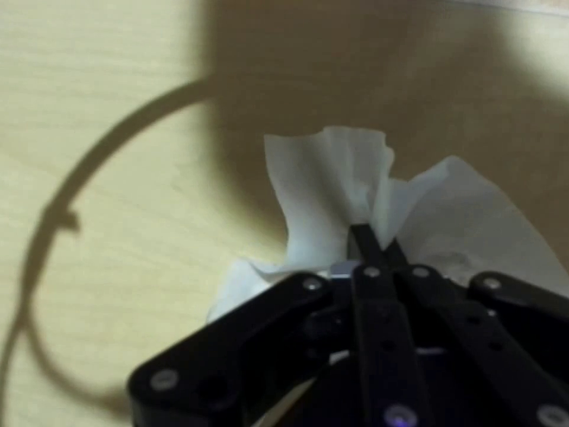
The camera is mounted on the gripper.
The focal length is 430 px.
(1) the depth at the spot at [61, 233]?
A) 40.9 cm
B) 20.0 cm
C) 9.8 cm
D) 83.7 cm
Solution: B) 20.0 cm
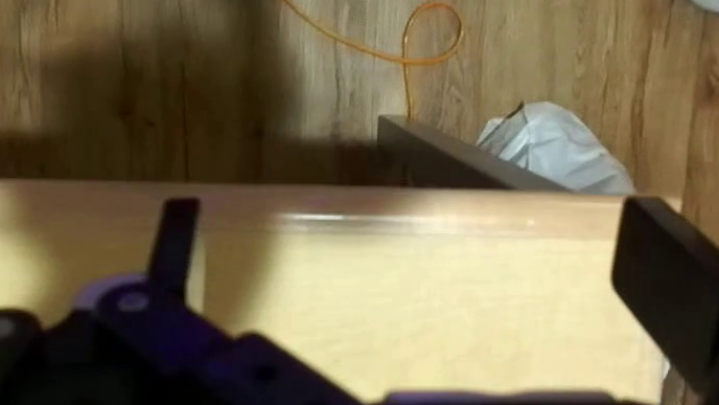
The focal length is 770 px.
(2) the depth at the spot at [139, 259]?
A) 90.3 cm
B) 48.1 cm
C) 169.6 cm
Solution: B) 48.1 cm
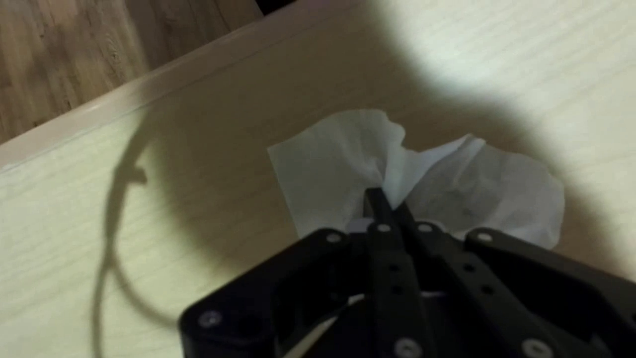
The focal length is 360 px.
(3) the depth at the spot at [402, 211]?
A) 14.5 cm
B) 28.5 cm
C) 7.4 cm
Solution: A) 14.5 cm
